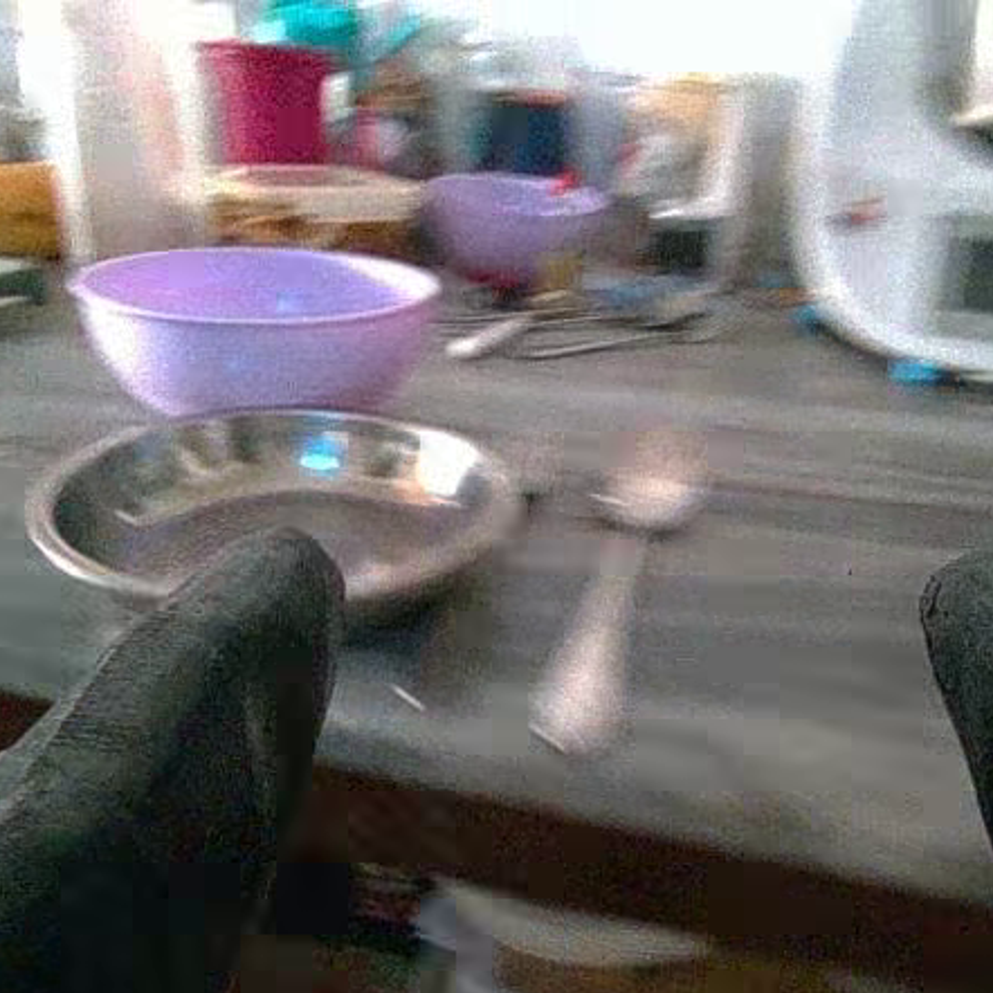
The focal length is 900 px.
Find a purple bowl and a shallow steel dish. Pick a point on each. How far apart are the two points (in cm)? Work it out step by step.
Purple bowl: at (207, 326), depth ≈ 30.7 cm
Shallow steel dish: at (407, 504), depth ≈ 31.4 cm
Difference in the image plane ≈ 9.1 cm
Depth difference = 31.4 − 30.7 = 0.7 cm
Straight-line distance = √(difference in the image plane² + depth difference²) = √(9.1² + 0.7²) = 9.1 cm
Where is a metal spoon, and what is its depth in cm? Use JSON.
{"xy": [650, 495], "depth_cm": 34.6}
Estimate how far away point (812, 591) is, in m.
0.29
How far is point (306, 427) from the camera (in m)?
0.32
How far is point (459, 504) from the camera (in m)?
0.31
